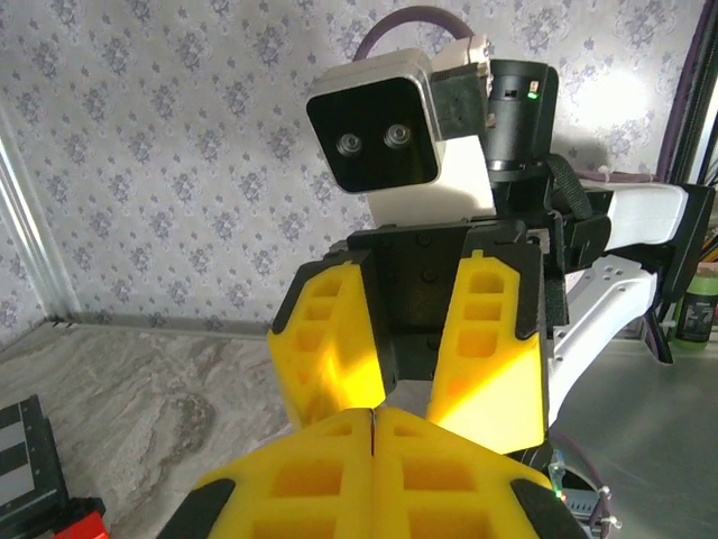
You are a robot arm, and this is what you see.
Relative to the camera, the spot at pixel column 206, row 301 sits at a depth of 31.3in.
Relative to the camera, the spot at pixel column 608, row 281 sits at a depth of 16.9in.
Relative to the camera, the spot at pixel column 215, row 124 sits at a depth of 25.6in.
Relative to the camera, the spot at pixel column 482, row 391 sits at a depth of 4.2in.
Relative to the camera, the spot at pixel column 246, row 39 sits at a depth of 23.3in.
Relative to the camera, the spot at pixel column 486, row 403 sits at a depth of 4.2in.
